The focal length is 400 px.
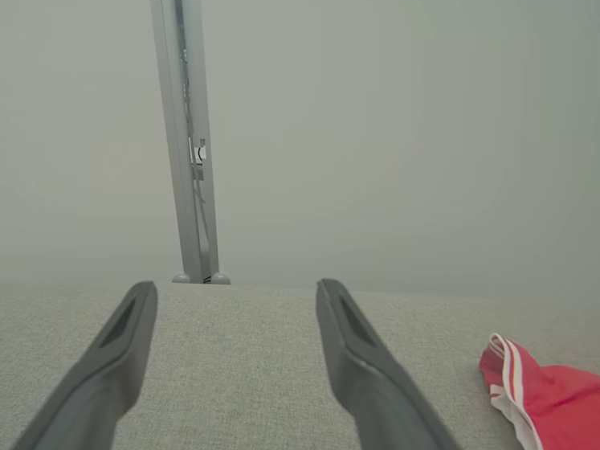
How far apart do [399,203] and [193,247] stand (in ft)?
1.235

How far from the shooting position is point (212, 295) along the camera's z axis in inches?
16.74

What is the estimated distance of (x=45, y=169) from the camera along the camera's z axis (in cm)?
69.0

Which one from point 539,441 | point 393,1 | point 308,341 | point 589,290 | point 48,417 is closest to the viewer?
point 48,417

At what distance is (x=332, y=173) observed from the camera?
68.6cm

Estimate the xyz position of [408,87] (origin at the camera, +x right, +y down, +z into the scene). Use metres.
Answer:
(0.156, -0.202, 0.640)

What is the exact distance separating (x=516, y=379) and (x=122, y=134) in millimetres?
651

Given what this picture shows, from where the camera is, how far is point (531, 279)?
732mm

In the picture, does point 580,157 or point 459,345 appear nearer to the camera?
point 459,345

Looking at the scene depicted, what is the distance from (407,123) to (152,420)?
56.4 cm

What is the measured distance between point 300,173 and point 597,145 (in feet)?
1.424

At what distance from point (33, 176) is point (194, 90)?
1.181 ft

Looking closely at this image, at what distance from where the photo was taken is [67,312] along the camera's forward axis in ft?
1.226

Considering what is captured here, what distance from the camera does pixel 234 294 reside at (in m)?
0.428

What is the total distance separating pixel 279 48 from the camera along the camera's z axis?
625 millimetres

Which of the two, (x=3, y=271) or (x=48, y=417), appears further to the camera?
(x=3, y=271)

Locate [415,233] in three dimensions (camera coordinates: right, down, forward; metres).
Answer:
(0.191, 0.016, 0.714)

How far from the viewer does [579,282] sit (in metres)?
0.730

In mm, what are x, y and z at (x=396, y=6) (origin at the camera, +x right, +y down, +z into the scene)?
(130, -305, 606)

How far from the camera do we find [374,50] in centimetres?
62.5

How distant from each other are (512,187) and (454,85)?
18.5cm

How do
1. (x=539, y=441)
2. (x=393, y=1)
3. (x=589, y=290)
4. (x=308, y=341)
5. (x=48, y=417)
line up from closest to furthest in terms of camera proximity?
(x=48, y=417), (x=539, y=441), (x=308, y=341), (x=393, y=1), (x=589, y=290)

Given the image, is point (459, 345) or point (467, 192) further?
point (467, 192)
